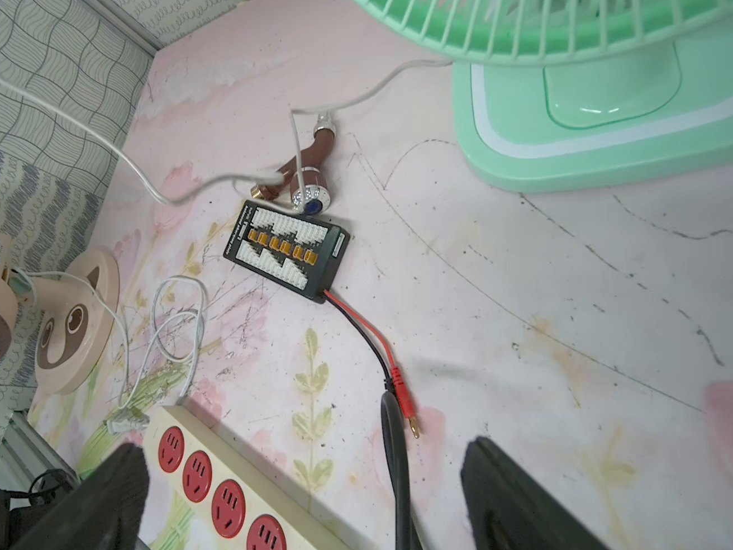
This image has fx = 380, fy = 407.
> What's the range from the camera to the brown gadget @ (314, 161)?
Close to 37.2 centimeters.
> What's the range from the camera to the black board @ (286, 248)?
Close to 35.8 centimeters.
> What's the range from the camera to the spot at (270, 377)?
Close to 35.3 centimeters.
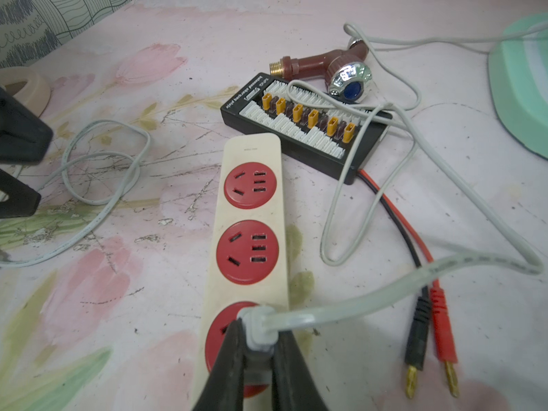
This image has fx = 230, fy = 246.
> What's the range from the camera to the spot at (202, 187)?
Close to 19.9 centimeters.
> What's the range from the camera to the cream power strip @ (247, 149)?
Close to 17.7 centimeters.
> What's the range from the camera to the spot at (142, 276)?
Close to 16.2 centimeters.
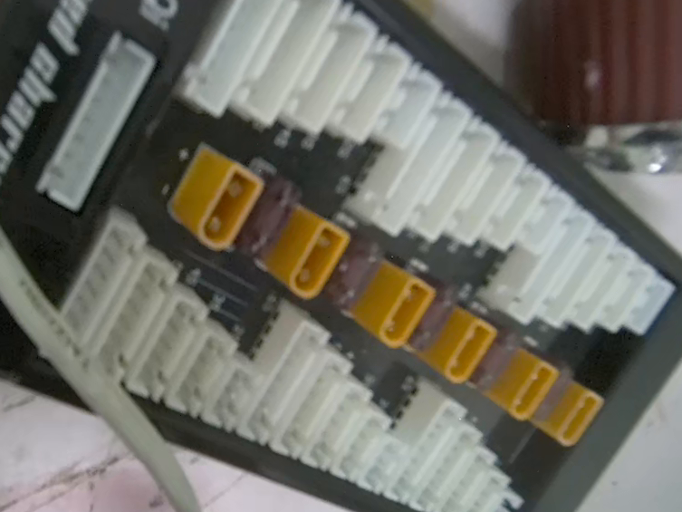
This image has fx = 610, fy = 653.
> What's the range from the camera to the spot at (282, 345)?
Close to 9.7 centimeters.
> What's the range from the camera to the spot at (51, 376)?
Close to 7.6 centimeters.
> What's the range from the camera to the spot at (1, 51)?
Close to 6.0 centimeters.
